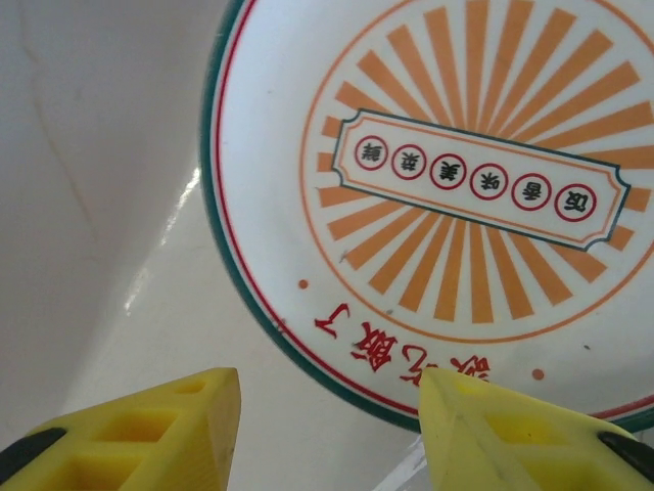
wrist cam says up or down from the tool axis for the plate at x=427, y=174?
up
right shift needed to reach the plate? Return a boolean.
true
In the approach direction, what's the distance between the fingertips and the plate in centimeters?
5.8
